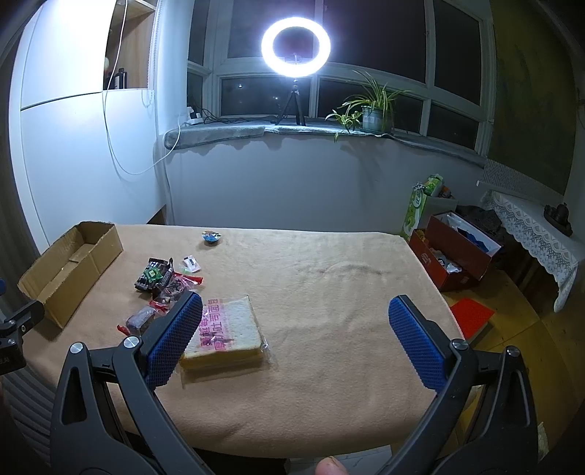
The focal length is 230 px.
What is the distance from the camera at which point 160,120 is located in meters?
0.751

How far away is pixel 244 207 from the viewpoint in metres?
0.929

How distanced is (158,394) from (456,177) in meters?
1.264

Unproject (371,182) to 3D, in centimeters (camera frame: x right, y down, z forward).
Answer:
(32.7, -20.5, 89.8)

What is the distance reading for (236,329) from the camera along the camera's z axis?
0.805ft

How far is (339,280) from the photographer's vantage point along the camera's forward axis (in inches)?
14.92

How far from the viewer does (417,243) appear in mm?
844

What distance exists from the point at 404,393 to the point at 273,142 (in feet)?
2.760

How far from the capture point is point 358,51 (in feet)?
3.896

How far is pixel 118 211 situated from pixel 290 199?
0.664m

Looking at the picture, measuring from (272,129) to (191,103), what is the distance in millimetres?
667

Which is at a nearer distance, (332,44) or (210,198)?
(210,198)

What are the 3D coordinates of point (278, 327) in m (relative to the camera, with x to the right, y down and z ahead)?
(-0.022, 0.133, 0.290)

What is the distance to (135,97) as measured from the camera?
548 millimetres

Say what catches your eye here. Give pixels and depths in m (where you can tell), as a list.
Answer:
- bagged bread slice (227, 329): 0.242 m
- potted plant (371, 110): 0.750 m
- red box (453, 256): 0.681 m
- ring light (295, 48)
- empty cardboard box (70, 267)
- green carton (421, 205): 0.858 m

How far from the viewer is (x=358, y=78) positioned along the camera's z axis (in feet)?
4.214

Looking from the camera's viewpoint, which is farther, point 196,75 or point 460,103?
point 460,103

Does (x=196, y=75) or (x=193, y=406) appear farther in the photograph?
(x=196, y=75)
